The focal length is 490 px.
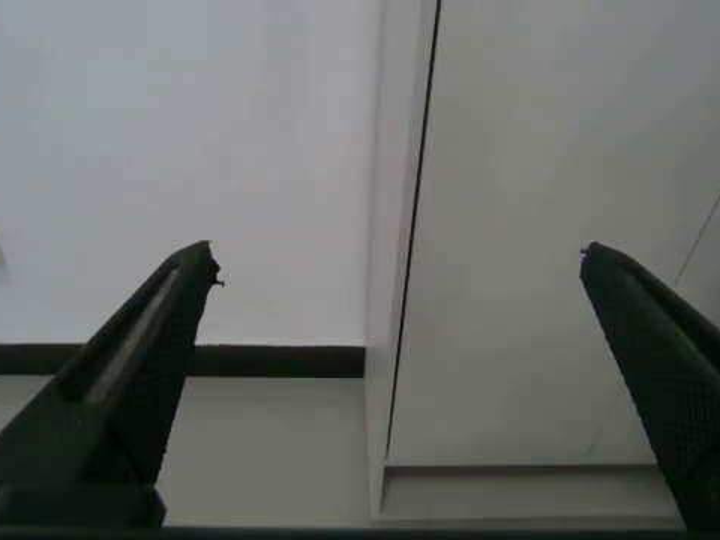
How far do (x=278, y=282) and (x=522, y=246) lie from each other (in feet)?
1.119

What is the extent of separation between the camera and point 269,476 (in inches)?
22.53

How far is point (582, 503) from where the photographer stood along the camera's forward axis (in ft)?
1.873

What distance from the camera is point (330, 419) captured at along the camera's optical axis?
24.82 inches

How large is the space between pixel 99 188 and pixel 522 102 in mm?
458

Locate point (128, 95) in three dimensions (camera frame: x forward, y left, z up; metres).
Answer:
(0.491, 0.236, 0.178)

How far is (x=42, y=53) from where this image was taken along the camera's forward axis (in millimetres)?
469

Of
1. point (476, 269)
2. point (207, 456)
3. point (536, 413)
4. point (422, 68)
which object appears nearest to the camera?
point (422, 68)

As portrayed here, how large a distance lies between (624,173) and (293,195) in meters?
0.342

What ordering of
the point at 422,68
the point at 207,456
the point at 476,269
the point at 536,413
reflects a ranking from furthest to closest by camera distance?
the point at 207,456 → the point at 536,413 → the point at 476,269 → the point at 422,68

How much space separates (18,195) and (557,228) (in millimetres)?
557

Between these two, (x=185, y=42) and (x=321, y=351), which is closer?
(x=185, y=42)

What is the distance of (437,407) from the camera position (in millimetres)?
435

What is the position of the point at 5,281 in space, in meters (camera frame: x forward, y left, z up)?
(0.587, 0.434, -0.014)

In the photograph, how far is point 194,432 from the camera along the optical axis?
24.05 inches

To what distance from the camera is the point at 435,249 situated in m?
0.340

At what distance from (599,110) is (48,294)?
0.628m

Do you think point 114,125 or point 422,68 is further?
point 114,125

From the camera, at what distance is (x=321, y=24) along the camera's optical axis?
0.469m

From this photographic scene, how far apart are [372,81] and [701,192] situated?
1.008 ft

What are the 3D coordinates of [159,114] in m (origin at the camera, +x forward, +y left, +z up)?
(0.502, 0.208, 0.161)

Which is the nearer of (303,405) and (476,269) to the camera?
(476,269)

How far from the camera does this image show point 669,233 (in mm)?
340
